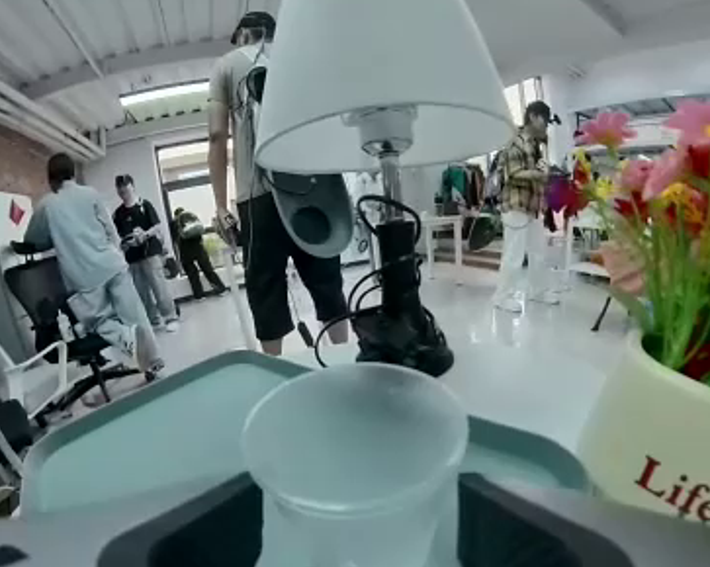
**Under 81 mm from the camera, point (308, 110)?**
No

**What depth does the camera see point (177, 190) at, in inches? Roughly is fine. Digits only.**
171

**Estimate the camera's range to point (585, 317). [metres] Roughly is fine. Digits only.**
1.91

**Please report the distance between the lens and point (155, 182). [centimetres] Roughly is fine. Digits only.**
408

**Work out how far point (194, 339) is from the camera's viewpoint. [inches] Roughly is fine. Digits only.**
100

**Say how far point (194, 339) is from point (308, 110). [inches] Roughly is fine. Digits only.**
113

